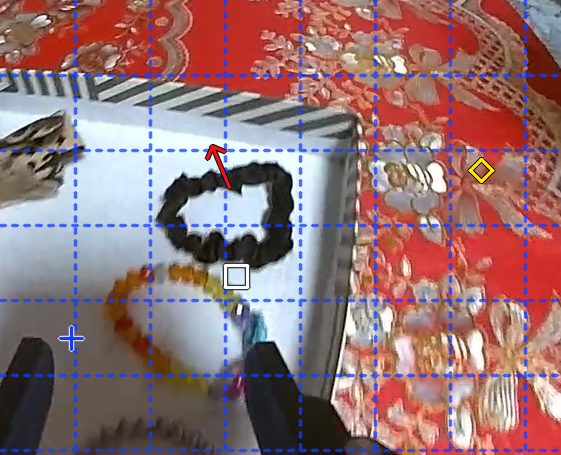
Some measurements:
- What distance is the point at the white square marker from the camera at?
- 23.7 cm.
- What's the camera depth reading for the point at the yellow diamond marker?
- 29.5 cm.
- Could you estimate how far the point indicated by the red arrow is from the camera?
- 28.1 cm.
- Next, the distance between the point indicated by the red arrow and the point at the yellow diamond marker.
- 16.5 cm.
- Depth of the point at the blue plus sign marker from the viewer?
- 21.0 cm.
